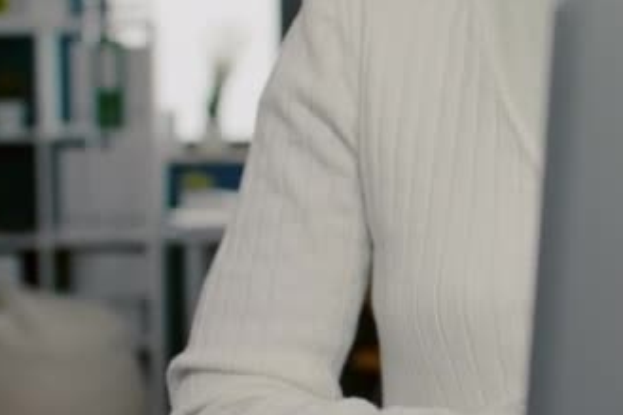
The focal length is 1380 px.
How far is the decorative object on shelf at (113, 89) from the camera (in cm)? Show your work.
Edges: (110, 39), (110, 130)
Physical span ~ 30.0 cm
Span in pixels = 130 - 39 = 91 px
Distance from the camera = focal length * physical span / span in pixels = 1380 * 30.0 / 91 = 454.9 cm
